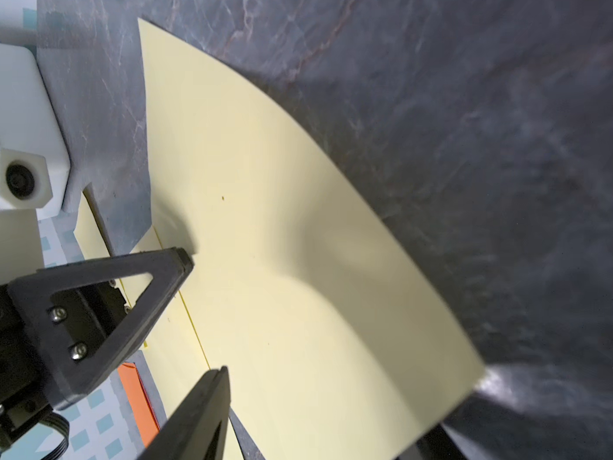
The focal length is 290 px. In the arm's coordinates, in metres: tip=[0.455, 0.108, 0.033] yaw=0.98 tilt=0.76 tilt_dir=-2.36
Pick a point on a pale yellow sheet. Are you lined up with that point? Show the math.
Pale yellow sheet: at (341, 343)
Going straight down, the gripper lands at: (340, 356)
Offset right in the picture ≈ 0.001 m
Offset up in the picture ≈ 0.006 m
Picture right, in the arm's axes = (cos(yaw), sin(yaw)) = (cos(0.98), sin(0.98)) = (0.557, 0.830)
Picture up, in the arm's axes = (-sin(yaw), cos(yaw)) = (-0.830, 0.557)
Move = offset right * picture right + offset up * picture up = 0.001 * (0.557, 0.830) + 0.006 * (-0.830, 0.557) = (-0.004, 0.004) m
Goal = tip + move = (0.455, 0.108) + (-0.004, 0.004) = (0.451, 0.112) m
Length of the move = sqrt((-0.004)^2 + 0.004^2) = 0.006 m
Lined up (within 0.02 m)? 0.006 < 0.02, so yes
